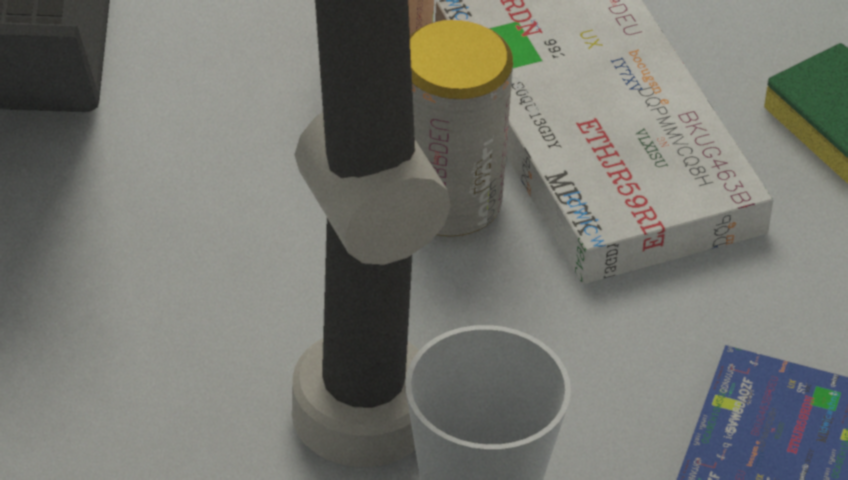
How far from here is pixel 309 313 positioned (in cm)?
209.2

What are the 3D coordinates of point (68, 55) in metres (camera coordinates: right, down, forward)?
(-0.203, -0.105, 2.046)

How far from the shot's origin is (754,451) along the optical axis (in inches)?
79.50

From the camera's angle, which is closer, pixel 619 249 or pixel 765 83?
pixel 619 249

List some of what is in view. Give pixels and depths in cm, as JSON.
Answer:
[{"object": "box", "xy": [616, 136], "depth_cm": 216.2}]

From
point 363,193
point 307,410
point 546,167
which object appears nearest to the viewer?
point 363,193

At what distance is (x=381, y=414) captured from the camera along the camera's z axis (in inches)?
78.48

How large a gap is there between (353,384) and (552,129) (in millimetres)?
260

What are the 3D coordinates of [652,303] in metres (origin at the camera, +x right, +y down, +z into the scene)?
(0.134, 0.037, 2.108)

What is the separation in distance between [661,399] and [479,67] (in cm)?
21.8

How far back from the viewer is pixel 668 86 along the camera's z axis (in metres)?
2.194

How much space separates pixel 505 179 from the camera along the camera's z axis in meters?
2.175

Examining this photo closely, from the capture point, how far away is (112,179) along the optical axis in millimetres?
2162

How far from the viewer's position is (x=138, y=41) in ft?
7.372

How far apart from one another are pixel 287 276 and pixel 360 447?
0.514 ft

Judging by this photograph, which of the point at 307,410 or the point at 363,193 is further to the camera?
the point at 307,410

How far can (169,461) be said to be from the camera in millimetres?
2009

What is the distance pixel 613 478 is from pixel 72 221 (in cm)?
36.8
